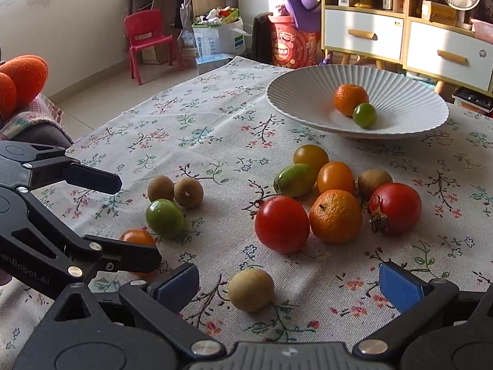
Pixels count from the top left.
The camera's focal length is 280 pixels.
Question: Suppose the mandarin at x=335, y=216 gets nudged to the left in the picture; would it end up more centred?
Answer: Yes

Question: If the items were numbered upward starting from the bottom of the picture, which of the mandarin at x=335, y=216 or the brown fruit at x=250, y=290 gets the smaller number?
Answer: The brown fruit

Question: In a camera coordinate system whose z axis points into the scene, would the red chair at x=148, y=41 sit at a lower z than the brown fruit at x=250, y=290?
Answer: No

Question: Which side of the mandarin at x=335, y=216, right or left as the camera sees it, would you poke so that it slides farther from the red chair at x=148, y=41?
Answer: Left

Question: If a spotlight sweeping sideways lit the red chair at x=148, y=41 first and then the red tomato at x=282, y=224, which way was it moving, left or right?
Answer: Right

Question: Trimming the image from the top edge downward, which of the red chair at x=148, y=41 or the mandarin at x=335, y=216 stays visible longer?
Answer: The mandarin

